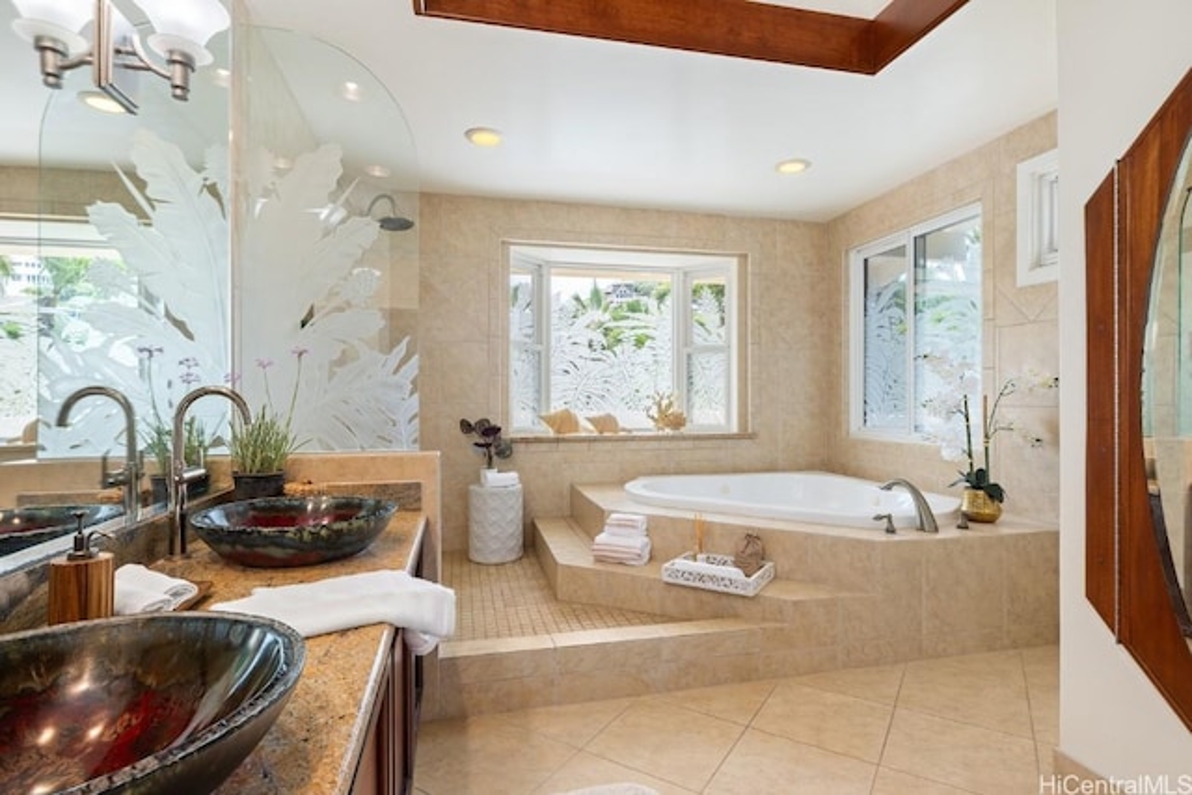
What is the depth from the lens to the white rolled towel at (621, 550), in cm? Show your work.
Edge pixels: (591, 547), (650, 552)
Real span across the view ≈ 29.1 cm
Span in pixels = √((650 − 591)² + (552 − 547)²) = 59 px
Focal length ≈ 570 px
Depth = focal length × real span ÷ span in pixels = 570 × 29.1 ÷ 59 = 281.1 cm
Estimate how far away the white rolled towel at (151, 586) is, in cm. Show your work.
Edge pixels: (113, 591), (198, 587)
Real span across the view ≈ 14.7 cm
Span in pixels = √((198 − 113)² + (591 − 587)²) = 85 px
Depth = focal length × real span ÷ span in pixels = 570 × 14.7 ÷ 85 = 98.6 cm
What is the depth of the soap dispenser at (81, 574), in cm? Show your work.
Edge pixels: (81, 511), (79, 622)
Real span across the view ≈ 15.7 cm
Span in pixels = √((81 − 79)² + (622 − 511)²) = 111 px
Depth = focal length × real span ÷ span in pixels = 570 × 15.7 ÷ 111 = 80.6 cm
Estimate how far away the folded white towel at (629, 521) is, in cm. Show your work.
Edge pixels: (605, 519), (648, 524)
Real span across the view ≈ 21.8 cm
Span in pixels = √((648 − 605)² + (524 − 519)²) = 43 px
Depth = focal length × real span ÷ span in pixels = 570 × 21.8 ÷ 43 = 289.0 cm
